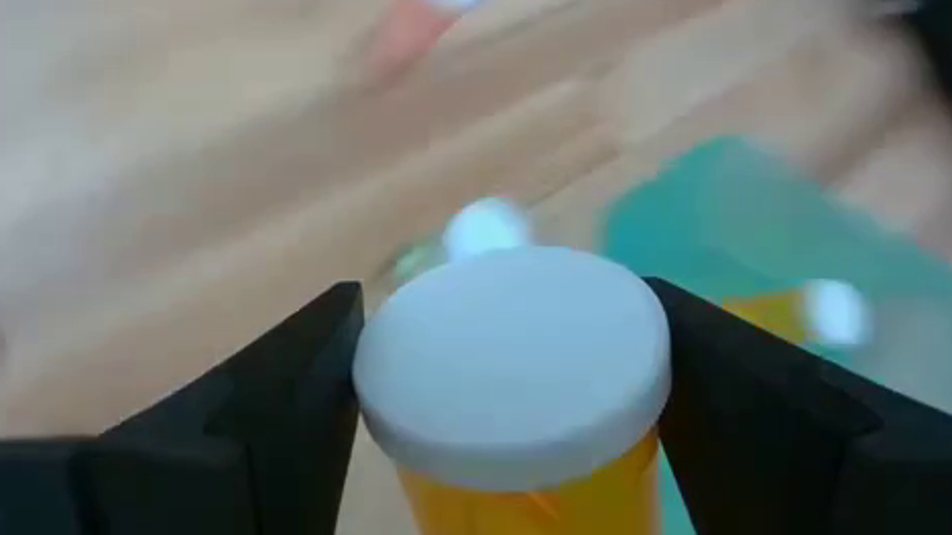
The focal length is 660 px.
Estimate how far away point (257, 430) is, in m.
0.062
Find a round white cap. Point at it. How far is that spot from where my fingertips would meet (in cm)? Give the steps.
Where the fingertips would meet: pixel (496, 311), depth ≈ 11.0 cm
Round white cap: pixel (491, 226), depth ≈ 20.7 cm
Ahead = object depth − fingertip depth = 20.7 − 11.0 = 9.7 cm
Right of the fingertips ≈ 0.7 cm
Down from the fingertips ≈ -0.9 cm
Distance = √(ahead² + right² + down²) = √(9.7² + 0.7² + (-0.9)²) = 9.8 cm
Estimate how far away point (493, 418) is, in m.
0.080
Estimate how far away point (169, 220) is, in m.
0.228
